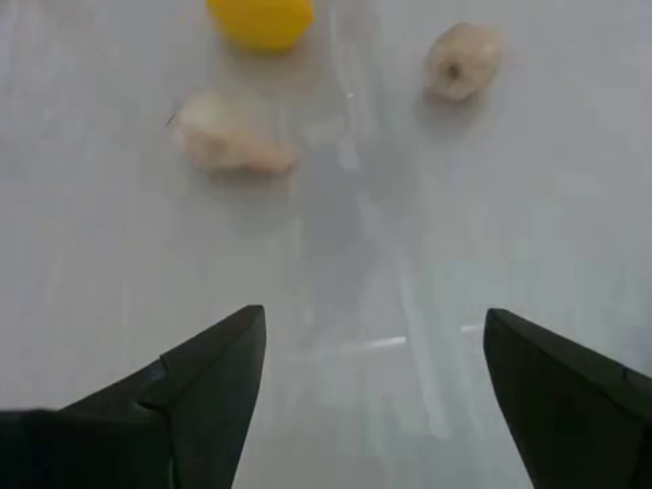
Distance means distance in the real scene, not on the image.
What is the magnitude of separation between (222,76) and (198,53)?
2.6cm

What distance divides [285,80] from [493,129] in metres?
0.132

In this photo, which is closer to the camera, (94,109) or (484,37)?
(484,37)

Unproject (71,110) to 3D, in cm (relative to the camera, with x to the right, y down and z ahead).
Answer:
(-15.5, -8.2, 27.3)

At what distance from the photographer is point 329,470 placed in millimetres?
191

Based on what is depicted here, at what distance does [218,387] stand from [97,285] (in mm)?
182

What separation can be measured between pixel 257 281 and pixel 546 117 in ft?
0.653

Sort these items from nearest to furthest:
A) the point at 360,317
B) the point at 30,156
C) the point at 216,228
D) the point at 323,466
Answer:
the point at 323,466, the point at 360,317, the point at 216,228, the point at 30,156

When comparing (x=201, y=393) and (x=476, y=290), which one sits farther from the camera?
(x=476, y=290)

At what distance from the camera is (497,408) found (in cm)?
20.0

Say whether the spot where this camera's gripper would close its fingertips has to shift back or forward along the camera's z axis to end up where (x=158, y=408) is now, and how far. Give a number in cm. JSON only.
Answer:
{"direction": "back", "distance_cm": 4.9}

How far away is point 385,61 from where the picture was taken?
0.286 meters

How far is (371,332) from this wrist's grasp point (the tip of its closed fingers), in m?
0.110

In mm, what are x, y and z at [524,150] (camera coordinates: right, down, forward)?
(117, -55, 256)

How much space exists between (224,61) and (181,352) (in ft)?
0.831

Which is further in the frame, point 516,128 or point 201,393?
point 516,128

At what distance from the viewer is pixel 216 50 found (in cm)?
29.2

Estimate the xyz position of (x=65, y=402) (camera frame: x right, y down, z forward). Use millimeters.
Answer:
(-119, 73, 205)

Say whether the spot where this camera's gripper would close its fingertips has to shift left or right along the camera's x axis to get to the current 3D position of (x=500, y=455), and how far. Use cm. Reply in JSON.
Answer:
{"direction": "right", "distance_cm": 6.3}

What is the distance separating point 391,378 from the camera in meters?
0.206

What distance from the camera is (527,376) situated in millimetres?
85

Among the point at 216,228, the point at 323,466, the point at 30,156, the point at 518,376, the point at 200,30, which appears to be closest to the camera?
the point at 518,376

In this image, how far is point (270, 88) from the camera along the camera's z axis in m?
0.278

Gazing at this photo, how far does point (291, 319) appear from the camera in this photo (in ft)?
0.717

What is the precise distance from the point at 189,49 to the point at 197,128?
0.102m

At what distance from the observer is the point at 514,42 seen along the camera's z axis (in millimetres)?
291

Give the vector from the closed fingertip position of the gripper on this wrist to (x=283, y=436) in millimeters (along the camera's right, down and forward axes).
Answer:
(-33, 67, 88)
